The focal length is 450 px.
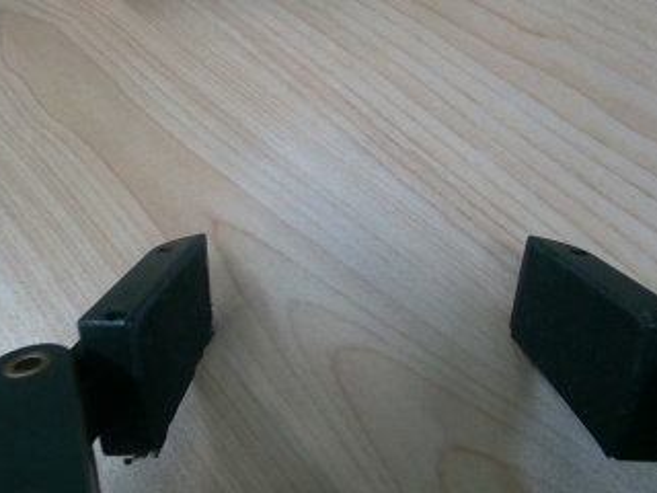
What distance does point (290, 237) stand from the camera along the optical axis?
118 mm

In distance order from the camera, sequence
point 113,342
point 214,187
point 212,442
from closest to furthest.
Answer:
point 113,342 < point 212,442 < point 214,187

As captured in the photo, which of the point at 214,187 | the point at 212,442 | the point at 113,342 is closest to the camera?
the point at 113,342

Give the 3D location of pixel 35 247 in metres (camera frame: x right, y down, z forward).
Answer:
(-0.078, 0.000, 0.116)

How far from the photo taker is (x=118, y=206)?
0.122 meters

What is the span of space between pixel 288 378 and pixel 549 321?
0.055 metres

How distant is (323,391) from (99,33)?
146mm

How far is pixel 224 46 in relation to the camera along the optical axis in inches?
6.02

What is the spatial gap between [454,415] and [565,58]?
0.410ft

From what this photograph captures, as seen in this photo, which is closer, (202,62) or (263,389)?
(263,389)

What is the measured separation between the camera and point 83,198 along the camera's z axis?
0.403 ft

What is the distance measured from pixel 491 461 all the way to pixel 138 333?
0.248 ft

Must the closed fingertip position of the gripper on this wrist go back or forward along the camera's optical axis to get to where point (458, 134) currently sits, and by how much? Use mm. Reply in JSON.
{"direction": "forward", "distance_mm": 22}

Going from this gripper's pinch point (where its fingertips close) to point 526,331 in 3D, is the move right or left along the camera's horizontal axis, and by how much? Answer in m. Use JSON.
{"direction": "right", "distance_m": 0.036}

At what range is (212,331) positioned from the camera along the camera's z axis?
10.6 centimetres

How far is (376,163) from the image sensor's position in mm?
129

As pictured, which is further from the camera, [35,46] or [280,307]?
[35,46]

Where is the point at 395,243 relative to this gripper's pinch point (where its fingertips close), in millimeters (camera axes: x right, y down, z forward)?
(11, -7, 4)

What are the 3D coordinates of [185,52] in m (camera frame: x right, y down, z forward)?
(-0.049, -0.067, 0.151)

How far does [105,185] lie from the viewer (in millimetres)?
125

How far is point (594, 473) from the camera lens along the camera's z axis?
93mm

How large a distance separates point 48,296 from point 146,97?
69 mm

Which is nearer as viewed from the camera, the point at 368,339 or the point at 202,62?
the point at 368,339

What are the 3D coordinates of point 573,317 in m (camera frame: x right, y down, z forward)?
(0.041, 0.012, 0.075)

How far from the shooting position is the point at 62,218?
0.393 ft

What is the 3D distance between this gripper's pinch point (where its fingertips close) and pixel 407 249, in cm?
1.6

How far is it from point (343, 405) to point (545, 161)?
9.0 centimetres
